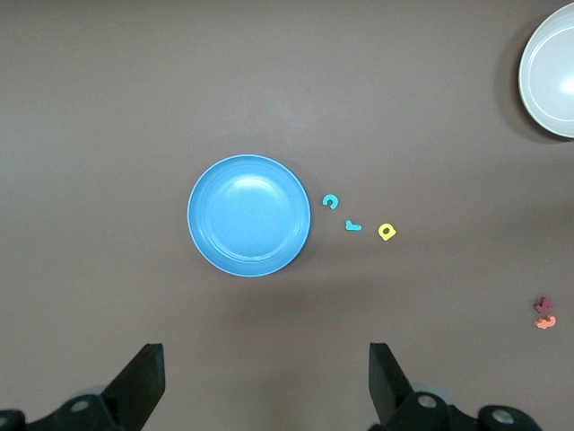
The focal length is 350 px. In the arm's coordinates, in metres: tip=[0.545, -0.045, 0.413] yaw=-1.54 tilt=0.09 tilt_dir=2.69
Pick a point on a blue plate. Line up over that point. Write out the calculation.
Blue plate: pixel (247, 208)
Spot straight below the gripper: (293, 215)
Gap right in the image ~ -0.075 m
Gap up in the image ~ 0.013 m
Image right, in the arm's axes = (cos(yaw), sin(yaw)) = (cos(-1.54), sin(-1.54)) = (0.031, -1.000)
Image up, in the arm's axes = (-sin(yaw), cos(yaw)) = (1.000, 0.031)
Move = gap right * image right + gap up * image up = -0.075 * (0.031, -1.000) + 0.013 * (1.000, 0.031) = (0.011, 0.075) m
New position = tip + move = (0.545, -0.045) + (0.011, 0.075) = (0.556, 0.030) m
Length of the move = sqrt(0.011**2 + 0.075**2) = 0.076 m
Lined up before the move (within 0.02 m)? 0.076 >= 0.02, so no
